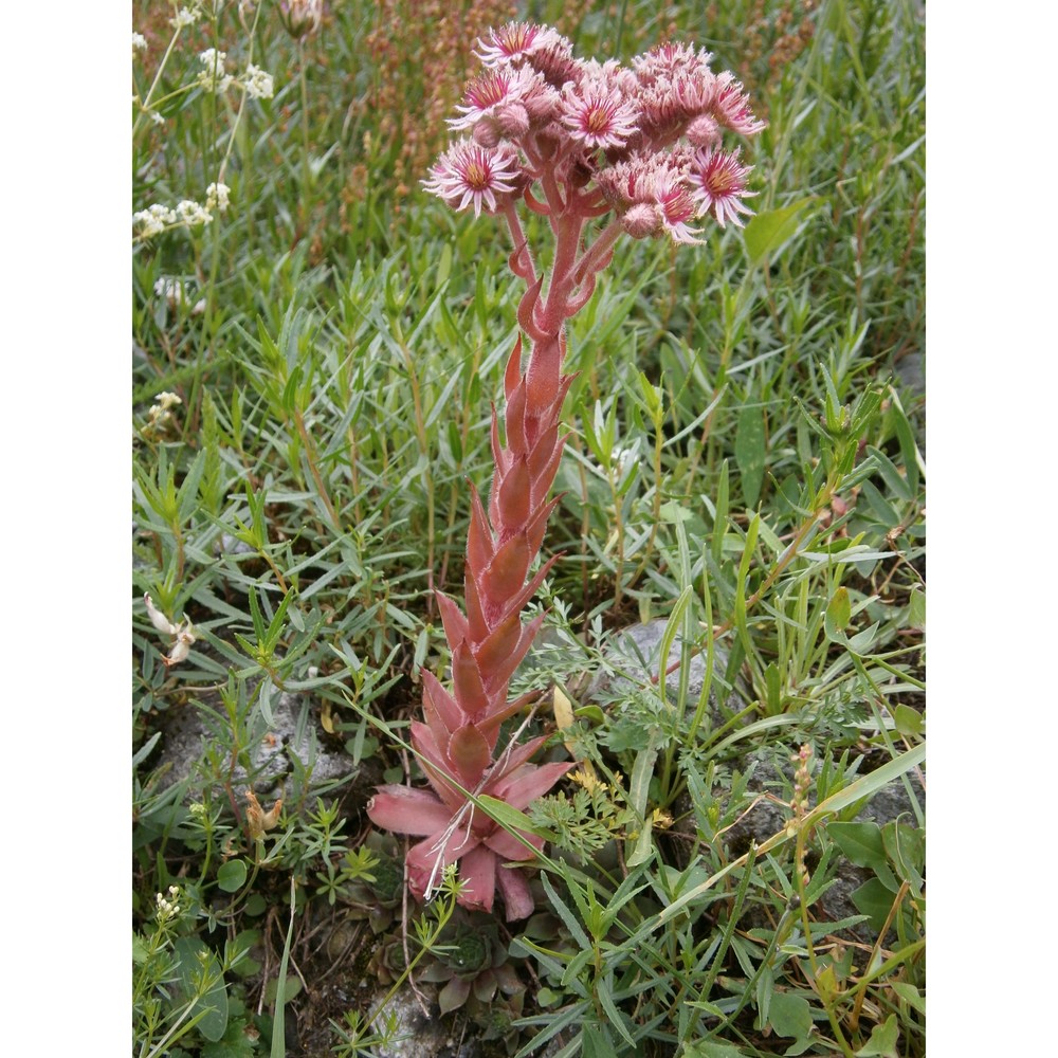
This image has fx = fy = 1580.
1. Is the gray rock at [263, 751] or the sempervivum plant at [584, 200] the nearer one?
the sempervivum plant
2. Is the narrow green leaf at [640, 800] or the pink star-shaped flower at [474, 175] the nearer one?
the pink star-shaped flower
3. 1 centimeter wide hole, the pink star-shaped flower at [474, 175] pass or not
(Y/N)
N
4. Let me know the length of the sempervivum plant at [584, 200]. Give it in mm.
about 209 millimeters
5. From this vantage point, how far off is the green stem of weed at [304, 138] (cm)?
about 67 centimeters
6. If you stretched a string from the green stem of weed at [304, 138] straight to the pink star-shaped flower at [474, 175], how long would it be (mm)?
about 316 millimeters
